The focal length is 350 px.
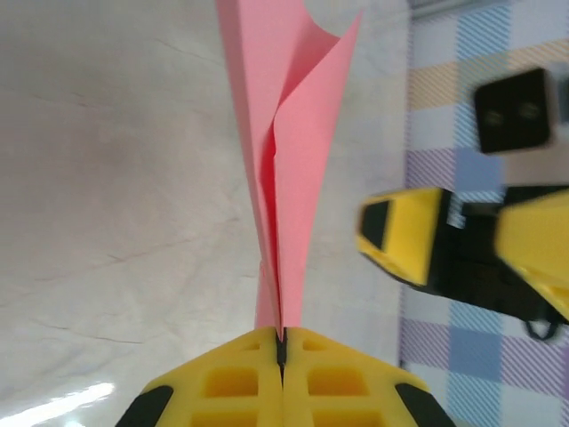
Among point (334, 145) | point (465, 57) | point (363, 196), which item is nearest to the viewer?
point (334, 145)

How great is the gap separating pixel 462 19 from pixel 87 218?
75.4 cm

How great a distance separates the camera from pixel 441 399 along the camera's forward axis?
2.187ft

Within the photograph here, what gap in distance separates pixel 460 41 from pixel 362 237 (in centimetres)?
66.4

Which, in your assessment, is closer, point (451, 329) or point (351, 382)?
point (351, 382)

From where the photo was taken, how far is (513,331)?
60.4 cm

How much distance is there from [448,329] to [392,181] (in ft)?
1.017

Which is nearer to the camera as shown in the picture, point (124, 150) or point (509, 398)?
point (124, 150)

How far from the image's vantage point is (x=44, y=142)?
15.5 cm

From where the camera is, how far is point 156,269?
206 mm

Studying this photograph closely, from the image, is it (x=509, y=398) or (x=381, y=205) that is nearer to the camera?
(x=381, y=205)

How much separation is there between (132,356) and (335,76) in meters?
0.178

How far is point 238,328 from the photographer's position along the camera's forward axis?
0.269 m

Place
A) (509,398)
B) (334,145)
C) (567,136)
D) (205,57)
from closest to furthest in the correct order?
(567,136) → (205,57) → (334,145) → (509,398)

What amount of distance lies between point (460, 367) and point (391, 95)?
0.515m

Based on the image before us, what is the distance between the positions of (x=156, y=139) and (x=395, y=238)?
14.6cm

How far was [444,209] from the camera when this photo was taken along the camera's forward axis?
202 millimetres

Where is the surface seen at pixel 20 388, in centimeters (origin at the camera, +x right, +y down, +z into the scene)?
(-11.1, 7.5, 14.9)

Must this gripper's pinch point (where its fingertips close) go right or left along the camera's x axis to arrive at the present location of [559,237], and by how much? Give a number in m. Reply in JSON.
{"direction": "right", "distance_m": 0.084}

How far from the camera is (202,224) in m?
0.236

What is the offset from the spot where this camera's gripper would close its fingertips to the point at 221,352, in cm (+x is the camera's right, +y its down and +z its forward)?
(-1.3, -0.5, -1.8)

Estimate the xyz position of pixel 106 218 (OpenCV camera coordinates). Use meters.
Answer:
(-0.090, 0.002, 0.179)

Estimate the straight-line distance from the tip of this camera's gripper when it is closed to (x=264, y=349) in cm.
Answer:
1.7

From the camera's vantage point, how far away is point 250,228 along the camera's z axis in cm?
27.9

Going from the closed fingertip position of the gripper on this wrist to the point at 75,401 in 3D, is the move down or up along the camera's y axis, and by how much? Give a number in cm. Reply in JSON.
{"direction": "down", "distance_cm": 5.6}

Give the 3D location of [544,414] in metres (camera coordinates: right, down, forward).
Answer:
(0.444, 0.333, 0.580)

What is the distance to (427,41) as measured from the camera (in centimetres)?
68.7
